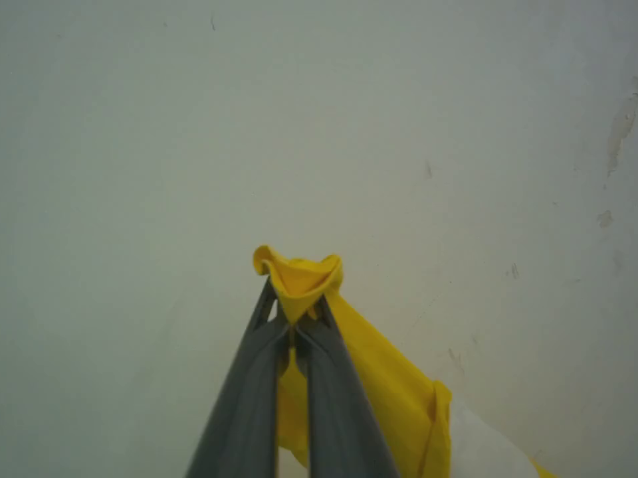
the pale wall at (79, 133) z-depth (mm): 234
